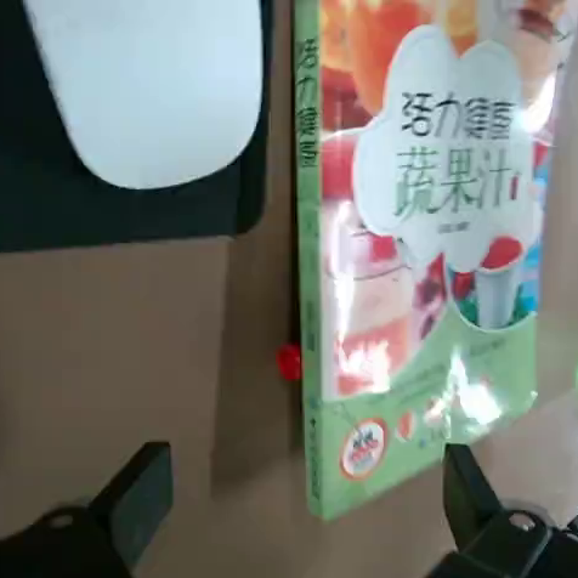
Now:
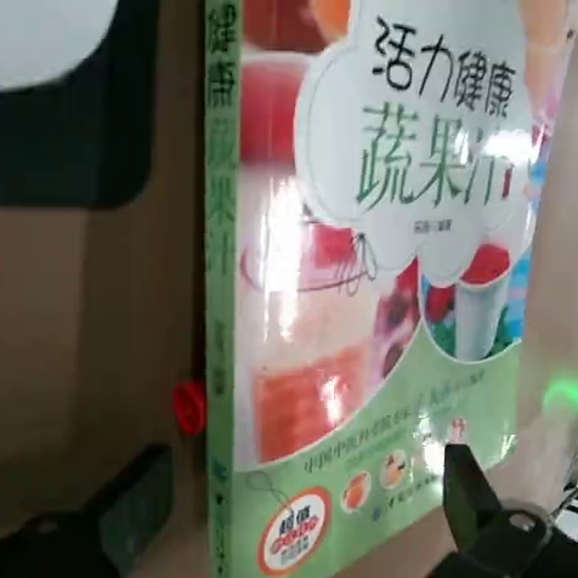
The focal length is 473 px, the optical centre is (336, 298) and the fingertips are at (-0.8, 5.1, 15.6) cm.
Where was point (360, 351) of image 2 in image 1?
[403, 321]
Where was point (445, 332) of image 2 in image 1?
[468, 306]
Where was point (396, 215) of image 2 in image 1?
[424, 222]
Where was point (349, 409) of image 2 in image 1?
[397, 363]
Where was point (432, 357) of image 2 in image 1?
[459, 326]
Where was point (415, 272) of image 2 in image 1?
[442, 262]
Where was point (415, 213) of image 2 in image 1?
[439, 219]
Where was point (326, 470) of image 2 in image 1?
[382, 406]
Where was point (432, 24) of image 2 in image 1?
[444, 87]
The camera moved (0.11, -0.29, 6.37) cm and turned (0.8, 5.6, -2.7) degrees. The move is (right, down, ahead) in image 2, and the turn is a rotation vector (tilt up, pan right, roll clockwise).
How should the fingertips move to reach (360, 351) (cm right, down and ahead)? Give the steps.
Same point in image 1: (403, 321)
Lens distortion: small
Corrected for the turn = (403, 321) rotated by (-0.8, -5.6, 2.7) degrees = (355, 329)
Parallax in y = 329 - 351 = -22 px
Pixels from centre = 329 - 298 = 31 px
Depth = (focal length * move down - pixels from centre * move ahead) / parallax = (473 * (-0.29) - 31 * 6.37) / (-22) = (-137.17 - 197.47) / (-22) = -334.64 / (-22) = 15.2 cm
Right of the camera = (x - centre x) * depth / focal length = (360 - 336) * 15.2 / 473 = 0.8 cm
Down from the camera = (y - centre y) * depth / focal length = (351 - 298) * 15.2 / 473 = 1.7 cm
From the fingertips = (right, down, depth) - fingertips = (0.8, 1.7, 15.2) - (-0.8, 5.1, 15.6) = (1.6, -3.4, -0.4) cm
Between the fingers? no
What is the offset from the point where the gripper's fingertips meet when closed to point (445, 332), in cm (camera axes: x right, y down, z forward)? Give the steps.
Same point in image 1: (468, 306)
Lens distortion: small
Corrected for the turn = (468, 306) rotated by (-0.8, -5.6, 2.7) degrees = (419, 317)
Parallax in x = 419 - 445 = -26 px
Pixels from centre = 419 - 336 = 83 px
Depth = (focal length * move right - pixels from centre * move ahead) / parallax = (473 * 0.11 - 83 * 6.37) / (-26) = (52.03 - 528.71) / (-26) = -476.68 / (-26) = 18.3 cm
Right of the camera = (x - centre x) * depth / focal length = (445 - 336) * 18.3 / 473 = 4.2 cm
Down from the camera = (y - centre y) * depth / focal length = (332 - 298) * 18.3 / 473 = 1.3 cm
From the fingertips = (right, down, depth) - fingertips = (4.2, 1.3, 18.3) - (-0.8, 5.1, 15.6) = (5.0, -3.8, 2.7) cm
Between the fingers? no
